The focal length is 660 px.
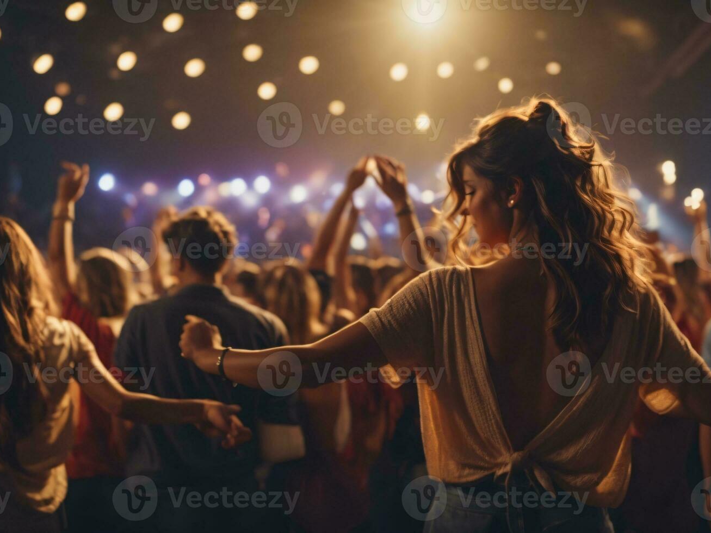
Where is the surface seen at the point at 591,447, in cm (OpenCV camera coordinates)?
(52, 40, 144)

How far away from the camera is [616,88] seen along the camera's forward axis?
187 inches

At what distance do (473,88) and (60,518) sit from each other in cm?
362

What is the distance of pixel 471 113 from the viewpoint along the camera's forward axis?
479 cm

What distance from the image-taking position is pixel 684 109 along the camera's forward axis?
5.32m

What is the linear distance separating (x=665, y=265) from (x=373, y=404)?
1507mm

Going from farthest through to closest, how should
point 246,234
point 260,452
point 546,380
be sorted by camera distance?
point 246,234
point 260,452
point 546,380

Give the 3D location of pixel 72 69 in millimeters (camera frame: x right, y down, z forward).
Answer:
(-1646, -1148, 3948)

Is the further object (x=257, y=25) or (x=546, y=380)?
(x=257, y=25)

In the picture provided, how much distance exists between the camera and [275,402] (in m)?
2.63

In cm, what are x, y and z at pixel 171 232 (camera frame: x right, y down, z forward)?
(-71, -13, 258)

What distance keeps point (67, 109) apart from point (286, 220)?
19.9 ft

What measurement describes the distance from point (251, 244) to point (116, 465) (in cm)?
712

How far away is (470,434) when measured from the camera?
4.74 ft

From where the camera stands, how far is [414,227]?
254cm

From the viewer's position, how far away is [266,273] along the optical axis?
11.2 ft

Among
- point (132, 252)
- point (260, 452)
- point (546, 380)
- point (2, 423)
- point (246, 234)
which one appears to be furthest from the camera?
point (246, 234)

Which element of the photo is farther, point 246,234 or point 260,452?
point 246,234

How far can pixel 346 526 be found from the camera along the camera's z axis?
2.94 meters

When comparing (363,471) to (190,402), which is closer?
(190,402)

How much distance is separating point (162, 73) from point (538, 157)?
3479 millimetres

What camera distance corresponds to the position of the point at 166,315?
2.53 m

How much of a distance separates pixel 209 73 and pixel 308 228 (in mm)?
5279
